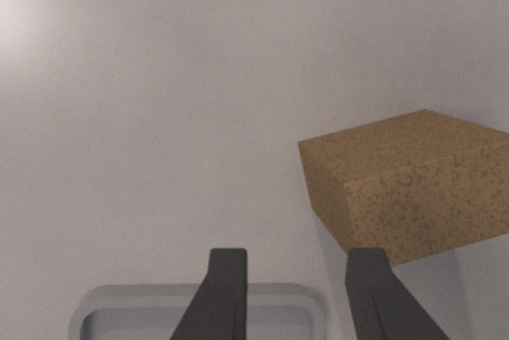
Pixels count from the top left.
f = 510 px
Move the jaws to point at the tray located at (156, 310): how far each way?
6.4 centimetres to the left, 12.5 centimetres down
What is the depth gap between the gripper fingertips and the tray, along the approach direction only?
Approximately 11.2 centimetres
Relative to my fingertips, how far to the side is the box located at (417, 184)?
5.2 centimetres to the right
